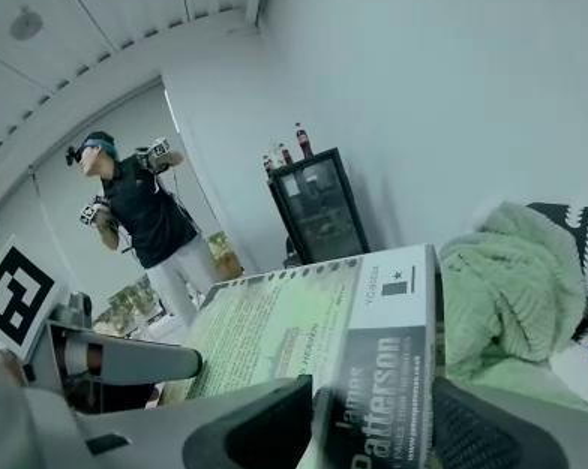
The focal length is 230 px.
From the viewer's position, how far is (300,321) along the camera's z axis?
0.138 metres

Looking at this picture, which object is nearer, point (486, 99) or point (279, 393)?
point (279, 393)

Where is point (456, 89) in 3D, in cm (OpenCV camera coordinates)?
(51.2, -53.8, 59.1)

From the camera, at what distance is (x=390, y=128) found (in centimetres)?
103.0

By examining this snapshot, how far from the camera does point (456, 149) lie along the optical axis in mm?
692

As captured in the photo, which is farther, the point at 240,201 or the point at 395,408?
the point at 240,201

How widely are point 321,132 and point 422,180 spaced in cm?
111.1

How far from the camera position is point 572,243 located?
282mm

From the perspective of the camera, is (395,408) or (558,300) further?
(558,300)

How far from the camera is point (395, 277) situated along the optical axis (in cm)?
11.8

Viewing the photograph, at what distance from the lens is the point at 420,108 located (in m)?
0.789

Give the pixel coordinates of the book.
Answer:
(366,408)

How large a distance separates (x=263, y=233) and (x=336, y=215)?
1155 millimetres

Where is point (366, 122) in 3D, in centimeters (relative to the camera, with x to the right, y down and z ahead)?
(37.8, -65.6, 120.2)

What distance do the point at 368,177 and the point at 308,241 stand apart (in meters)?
0.593

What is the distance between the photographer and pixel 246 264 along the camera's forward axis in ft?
7.471

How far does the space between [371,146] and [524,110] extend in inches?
35.35

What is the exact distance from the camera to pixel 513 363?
10.63 inches
